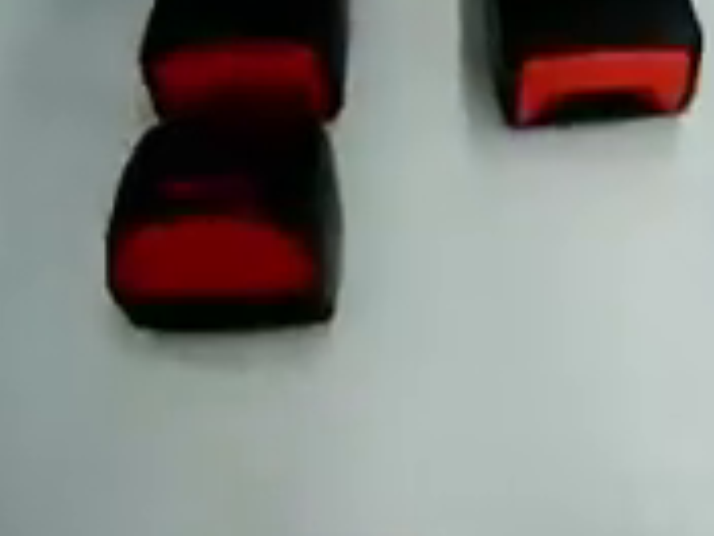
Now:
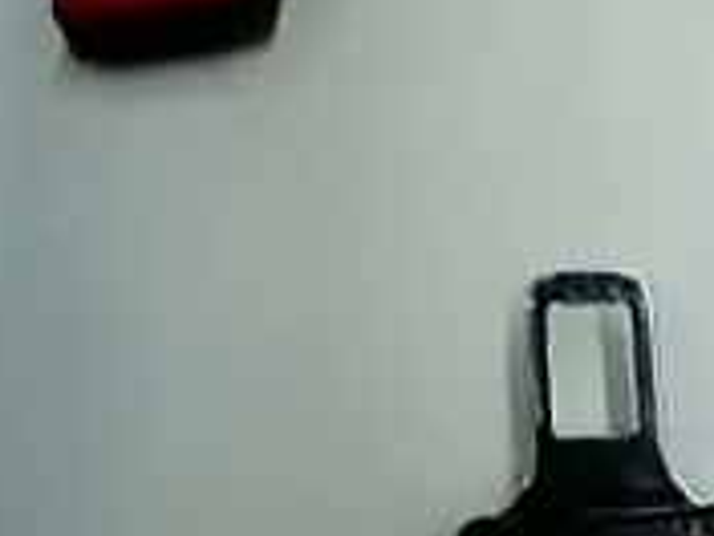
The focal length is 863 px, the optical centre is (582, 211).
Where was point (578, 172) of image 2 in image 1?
[648, 467]
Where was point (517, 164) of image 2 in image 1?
[590, 459]
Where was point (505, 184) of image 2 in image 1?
[579, 480]
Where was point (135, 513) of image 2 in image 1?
out of view
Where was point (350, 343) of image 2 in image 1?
out of view
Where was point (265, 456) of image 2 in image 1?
out of view
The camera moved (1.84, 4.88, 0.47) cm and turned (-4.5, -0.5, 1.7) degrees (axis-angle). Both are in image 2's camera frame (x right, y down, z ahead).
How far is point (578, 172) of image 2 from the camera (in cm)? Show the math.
In image 1: (648, 467)
Lens distortion: too large to triangulate
Depth ≈ 18.0 cm
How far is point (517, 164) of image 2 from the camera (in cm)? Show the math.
In image 1: (590, 459)
Lens distortion: too large to triangulate
Depth ≈ 17.9 cm
